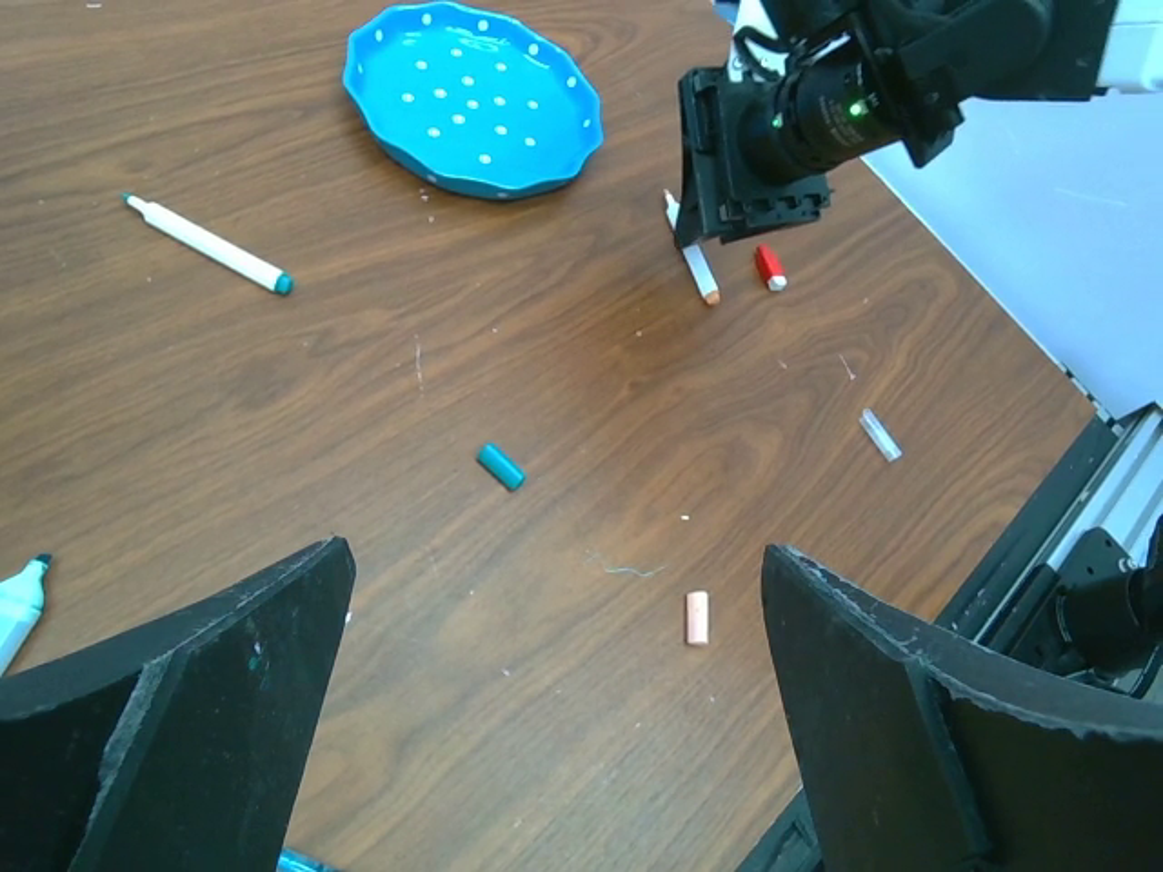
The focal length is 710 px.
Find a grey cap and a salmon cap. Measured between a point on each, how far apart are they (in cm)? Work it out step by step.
Grey cap: at (880, 435), depth: about 54.3 cm
Salmon cap: at (696, 618), depth: about 42.0 cm
Gap across the image: about 19.4 cm
Depth gap = 54.3 - 42.0 = 12.3 cm
Total distance = sqrt(gap across the image^2 + depth gap^2) = sqrt(19.4^2 + 12.3^2) = 23.0 cm
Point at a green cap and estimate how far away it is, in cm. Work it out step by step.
Pixel: (500, 467)
Edges: (481, 446), (521, 486)
Size in pixels = sqrt((521 - 481)^2 + (486 - 446)^2) = 57 px
Physical size: about 3.3 cm
Distance from the camera = focal length * physical size / size in pixels = 710 * 3.3 / 57 = 41.1 cm
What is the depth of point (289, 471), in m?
0.385
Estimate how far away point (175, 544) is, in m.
0.350
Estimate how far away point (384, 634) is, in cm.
36.4
